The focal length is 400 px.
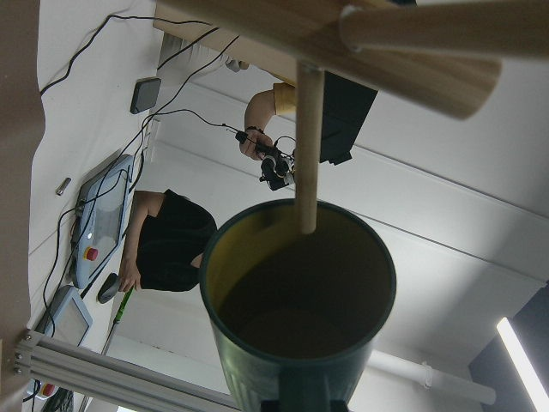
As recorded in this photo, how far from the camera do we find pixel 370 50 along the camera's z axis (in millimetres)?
116

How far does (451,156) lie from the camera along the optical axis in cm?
240.1

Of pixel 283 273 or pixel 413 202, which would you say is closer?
pixel 283 273

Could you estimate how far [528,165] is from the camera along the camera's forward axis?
2381 mm

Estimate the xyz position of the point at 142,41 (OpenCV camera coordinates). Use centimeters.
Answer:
(-29.9, -37.8, 90.3)

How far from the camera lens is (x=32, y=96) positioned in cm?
38.0

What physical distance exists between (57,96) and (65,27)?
0.349ft

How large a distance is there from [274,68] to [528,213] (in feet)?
7.474

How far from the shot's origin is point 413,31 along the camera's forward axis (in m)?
0.086

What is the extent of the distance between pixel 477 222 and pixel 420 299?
0.710 m

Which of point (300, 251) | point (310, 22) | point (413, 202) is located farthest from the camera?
point (413, 202)

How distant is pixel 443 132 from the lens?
233.5cm

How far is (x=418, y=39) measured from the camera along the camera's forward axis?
0.086 m

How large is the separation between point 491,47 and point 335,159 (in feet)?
3.224

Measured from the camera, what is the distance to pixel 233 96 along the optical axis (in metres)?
2.352

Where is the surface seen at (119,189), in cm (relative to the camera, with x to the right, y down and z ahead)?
(-39.1, -4.8, 100.6)

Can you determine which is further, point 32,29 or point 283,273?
point 32,29

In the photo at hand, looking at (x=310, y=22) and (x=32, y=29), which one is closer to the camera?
(x=310, y=22)

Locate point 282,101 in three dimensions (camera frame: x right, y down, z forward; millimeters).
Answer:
(27, -379, 1416)

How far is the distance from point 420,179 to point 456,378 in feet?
4.744

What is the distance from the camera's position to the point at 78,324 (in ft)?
3.467

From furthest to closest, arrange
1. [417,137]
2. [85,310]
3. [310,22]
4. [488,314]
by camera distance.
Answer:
[488,314] → [417,137] → [85,310] → [310,22]

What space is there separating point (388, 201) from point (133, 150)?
1.851m
